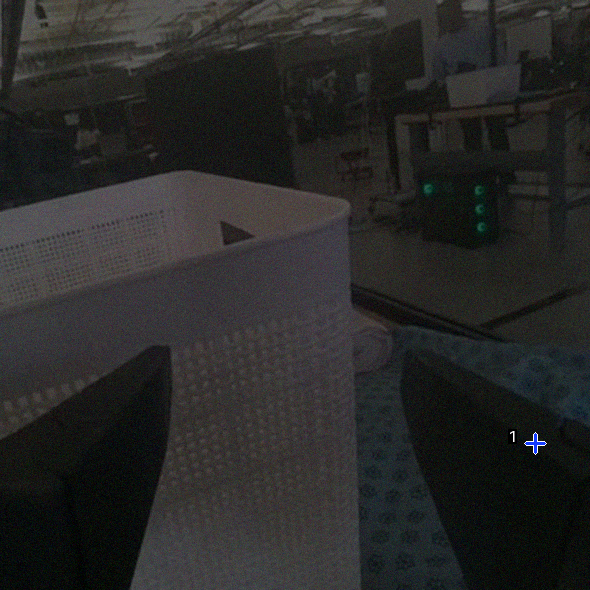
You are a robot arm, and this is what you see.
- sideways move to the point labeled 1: right 26 mm
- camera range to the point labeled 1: 65 mm
